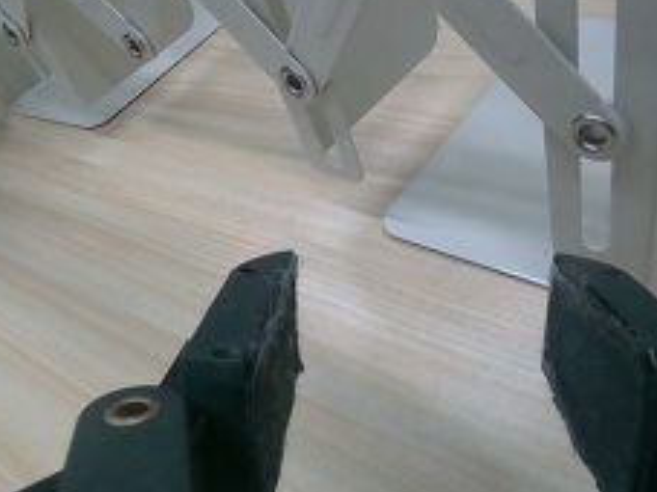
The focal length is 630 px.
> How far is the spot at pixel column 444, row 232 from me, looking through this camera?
~19.4cm
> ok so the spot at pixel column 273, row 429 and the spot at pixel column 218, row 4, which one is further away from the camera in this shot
the spot at pixel column 218, row 4
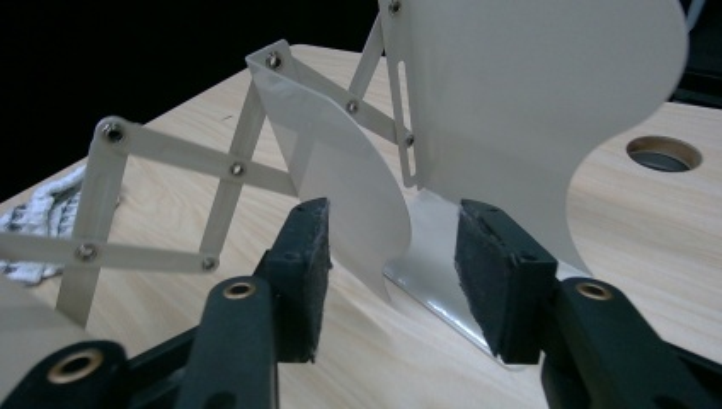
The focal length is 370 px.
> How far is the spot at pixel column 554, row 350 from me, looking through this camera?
~6.8cm
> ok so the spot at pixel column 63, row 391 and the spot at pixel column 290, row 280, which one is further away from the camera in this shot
the spot at pixel column 290, row 280
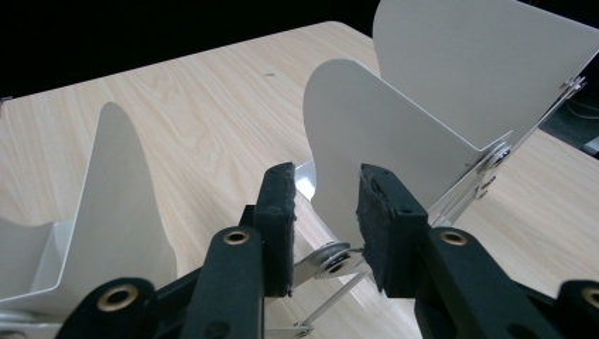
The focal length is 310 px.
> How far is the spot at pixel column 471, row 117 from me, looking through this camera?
~21.0cm
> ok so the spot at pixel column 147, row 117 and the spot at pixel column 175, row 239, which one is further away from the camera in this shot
the spot at pixel column 147, row 117
